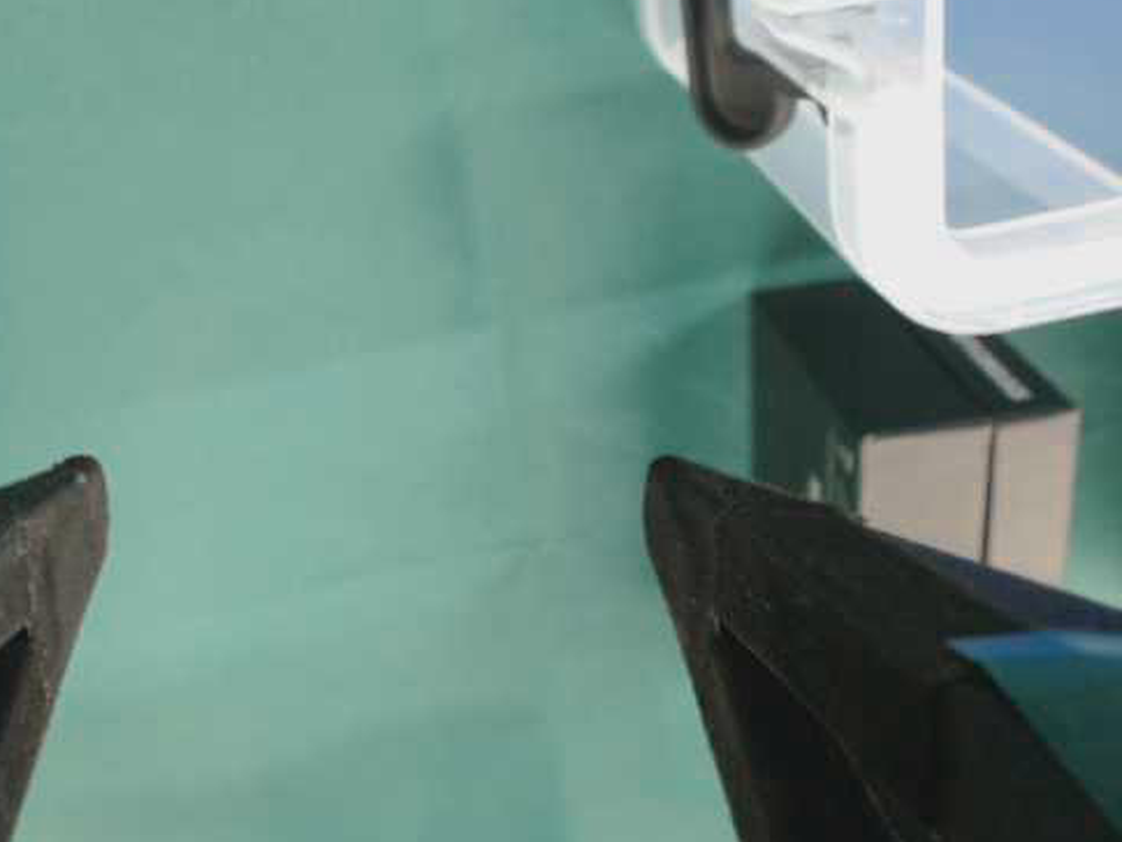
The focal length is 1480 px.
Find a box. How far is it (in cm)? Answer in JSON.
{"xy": [923, 432], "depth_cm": 34.2}
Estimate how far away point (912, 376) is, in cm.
36.2
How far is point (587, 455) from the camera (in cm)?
43.7
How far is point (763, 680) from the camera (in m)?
0.138
